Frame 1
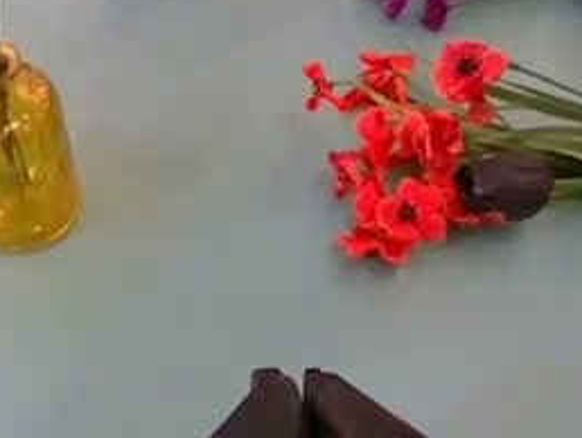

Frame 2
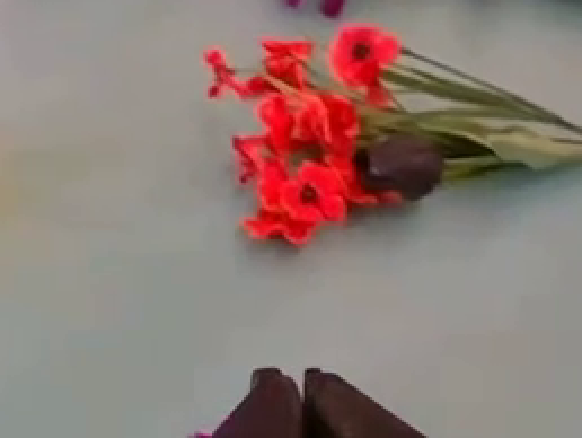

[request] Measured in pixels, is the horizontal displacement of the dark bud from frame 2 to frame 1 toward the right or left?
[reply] right
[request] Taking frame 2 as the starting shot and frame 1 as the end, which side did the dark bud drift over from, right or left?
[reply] left
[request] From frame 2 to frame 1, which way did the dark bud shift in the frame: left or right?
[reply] right
